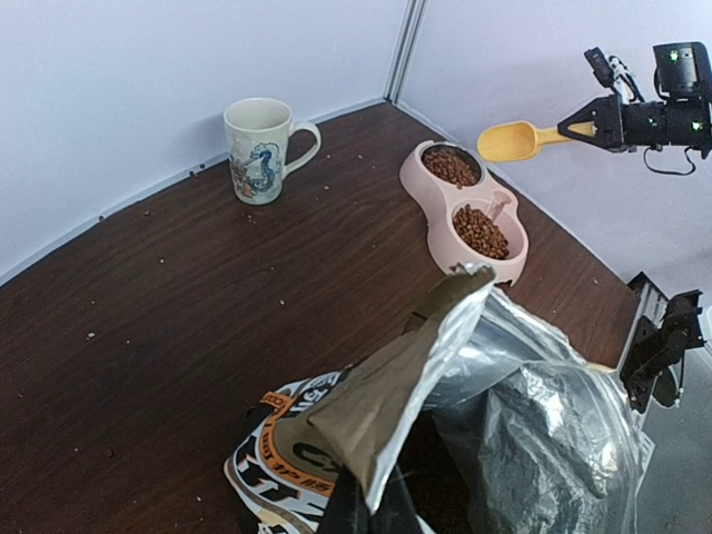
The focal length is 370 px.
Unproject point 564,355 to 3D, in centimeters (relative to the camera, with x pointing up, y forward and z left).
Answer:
(-3.3, 14.1, -8.5)

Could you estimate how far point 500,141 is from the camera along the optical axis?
54.3cm

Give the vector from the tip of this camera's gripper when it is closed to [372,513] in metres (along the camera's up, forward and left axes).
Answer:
(0.006, -0.028, 0.000)

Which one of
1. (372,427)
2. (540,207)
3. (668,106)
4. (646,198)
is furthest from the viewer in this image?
(540,207)

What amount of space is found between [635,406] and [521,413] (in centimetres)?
46.2

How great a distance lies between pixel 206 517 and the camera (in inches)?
11.61

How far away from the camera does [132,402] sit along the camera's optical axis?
1.127 ft

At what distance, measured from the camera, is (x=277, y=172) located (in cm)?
50.9

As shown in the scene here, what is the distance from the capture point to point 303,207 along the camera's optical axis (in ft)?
1.827

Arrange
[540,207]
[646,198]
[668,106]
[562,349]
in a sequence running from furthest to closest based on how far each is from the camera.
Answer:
1. [540,207]
2. [646,198]
3. [668,106]
4. [562,349]

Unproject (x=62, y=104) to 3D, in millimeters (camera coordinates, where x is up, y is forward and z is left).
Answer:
(222, 333, 386)

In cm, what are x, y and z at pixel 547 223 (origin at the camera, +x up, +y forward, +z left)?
(10.6, 65.9, -35.3)

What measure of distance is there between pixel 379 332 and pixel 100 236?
16.88 inches

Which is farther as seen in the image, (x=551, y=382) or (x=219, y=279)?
(x=219, y=279)

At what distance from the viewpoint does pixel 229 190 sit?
551mm

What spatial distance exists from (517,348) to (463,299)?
2.04 inches

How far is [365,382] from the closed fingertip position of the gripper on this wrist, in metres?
0.026

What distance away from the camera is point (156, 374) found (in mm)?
368

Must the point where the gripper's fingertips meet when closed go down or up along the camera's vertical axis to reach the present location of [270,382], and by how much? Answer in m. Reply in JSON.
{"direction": "down", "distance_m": 0.062}

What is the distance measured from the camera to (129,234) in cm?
46.9

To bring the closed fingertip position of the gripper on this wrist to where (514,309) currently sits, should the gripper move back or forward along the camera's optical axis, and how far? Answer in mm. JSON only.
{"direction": "forward", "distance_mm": 43}

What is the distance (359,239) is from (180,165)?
33.1 centimetres

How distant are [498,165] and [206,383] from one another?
2.358 feet

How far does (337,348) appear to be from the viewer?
1.425ft

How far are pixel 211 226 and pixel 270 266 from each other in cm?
11.4

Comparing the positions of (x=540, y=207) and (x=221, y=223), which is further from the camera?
(x=540, y=207)

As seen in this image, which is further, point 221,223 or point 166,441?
point 221,223
